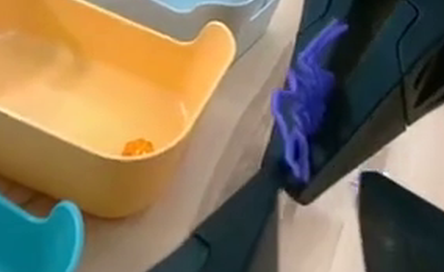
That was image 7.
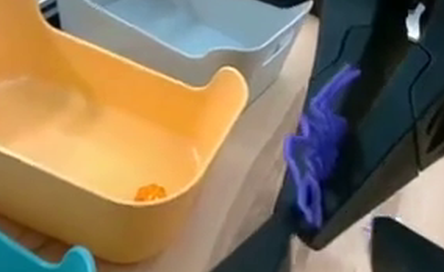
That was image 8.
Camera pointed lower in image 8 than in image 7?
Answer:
no
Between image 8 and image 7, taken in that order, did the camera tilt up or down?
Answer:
down
